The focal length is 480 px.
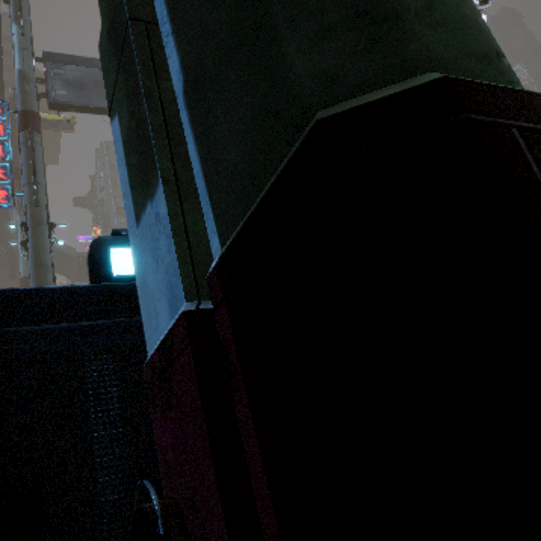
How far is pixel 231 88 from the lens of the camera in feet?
5.13

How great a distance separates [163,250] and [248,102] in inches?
40.4

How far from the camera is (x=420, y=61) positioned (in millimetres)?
1156

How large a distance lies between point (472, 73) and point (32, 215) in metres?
18.8

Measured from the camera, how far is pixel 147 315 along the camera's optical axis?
103 inches

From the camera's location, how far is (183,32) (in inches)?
76.2

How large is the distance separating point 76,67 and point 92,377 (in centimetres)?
2439

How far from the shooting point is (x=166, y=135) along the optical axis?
2.43 meters

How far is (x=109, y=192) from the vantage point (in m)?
65.2

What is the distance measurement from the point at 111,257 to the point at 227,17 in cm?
249

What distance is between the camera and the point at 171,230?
218 cm

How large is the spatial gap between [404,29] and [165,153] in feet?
4.74

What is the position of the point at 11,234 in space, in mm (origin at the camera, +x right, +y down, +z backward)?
(-27290, -3718, -49029)

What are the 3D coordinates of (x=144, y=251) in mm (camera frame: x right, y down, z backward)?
(-702, -103, -2621)

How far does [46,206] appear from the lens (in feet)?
59.4

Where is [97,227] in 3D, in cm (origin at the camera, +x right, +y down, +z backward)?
(-2529, -623, -6872)

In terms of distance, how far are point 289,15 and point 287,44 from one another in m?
0.08

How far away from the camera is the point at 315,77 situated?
119 cm
